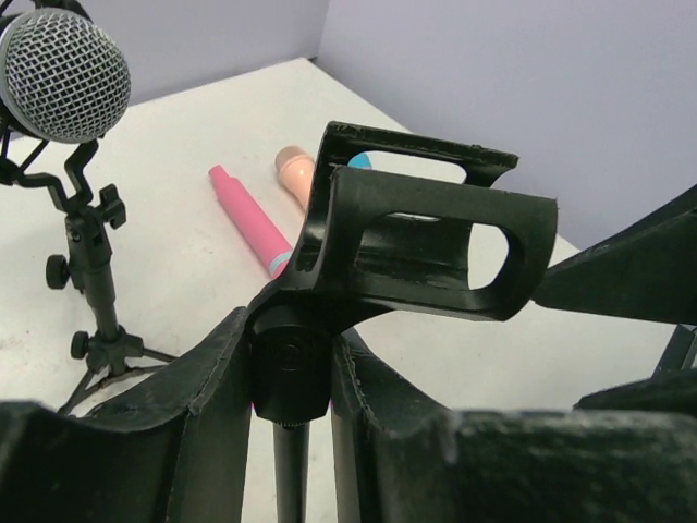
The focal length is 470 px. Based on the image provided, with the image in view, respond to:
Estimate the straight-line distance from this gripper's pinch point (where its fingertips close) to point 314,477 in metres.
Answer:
0.285

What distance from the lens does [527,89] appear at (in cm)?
67.2

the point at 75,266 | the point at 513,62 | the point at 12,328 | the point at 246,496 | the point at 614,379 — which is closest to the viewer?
the point at 75,266

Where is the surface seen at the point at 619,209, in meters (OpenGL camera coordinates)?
(0.364, 0.070, -0.666)

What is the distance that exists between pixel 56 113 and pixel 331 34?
2.459 feet

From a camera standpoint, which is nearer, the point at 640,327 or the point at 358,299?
the point at 358,299

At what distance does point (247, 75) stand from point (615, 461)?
806 millimetres

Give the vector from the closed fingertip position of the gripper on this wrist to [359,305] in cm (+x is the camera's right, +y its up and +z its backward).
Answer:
(2.0, 0.9, 3.9)

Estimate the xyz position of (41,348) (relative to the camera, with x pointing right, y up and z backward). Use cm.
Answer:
(-26.7, -7.6, -38.6)

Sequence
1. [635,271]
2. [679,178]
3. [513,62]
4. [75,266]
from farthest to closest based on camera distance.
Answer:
[513,62]
[679,178]
[75,266]
[635,271]

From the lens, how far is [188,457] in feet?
0.200

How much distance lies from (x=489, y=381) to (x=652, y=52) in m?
0.423

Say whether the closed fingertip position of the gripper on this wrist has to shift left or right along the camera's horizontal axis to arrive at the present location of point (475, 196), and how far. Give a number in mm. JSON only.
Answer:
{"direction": "right", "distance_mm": 42}

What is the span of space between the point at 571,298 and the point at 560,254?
1.613ft

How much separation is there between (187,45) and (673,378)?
2.266ft

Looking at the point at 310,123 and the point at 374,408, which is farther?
the point at 310,123

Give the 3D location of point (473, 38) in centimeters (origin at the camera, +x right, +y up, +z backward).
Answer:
(17.6, 31.7, -68.8)

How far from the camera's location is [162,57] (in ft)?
2.068

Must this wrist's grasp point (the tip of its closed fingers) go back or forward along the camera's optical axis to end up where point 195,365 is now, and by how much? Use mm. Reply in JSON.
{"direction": "back", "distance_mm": 55}

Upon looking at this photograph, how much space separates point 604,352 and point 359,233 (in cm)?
56.5

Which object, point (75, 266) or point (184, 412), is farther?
point (75, 266)

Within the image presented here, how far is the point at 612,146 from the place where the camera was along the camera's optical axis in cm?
63.7

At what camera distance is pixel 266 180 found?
602 millimetres

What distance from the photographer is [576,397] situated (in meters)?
0.512

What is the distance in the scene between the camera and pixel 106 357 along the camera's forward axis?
0.336 m

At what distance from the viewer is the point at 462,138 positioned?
0.767 metres

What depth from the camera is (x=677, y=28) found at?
1.797 ft
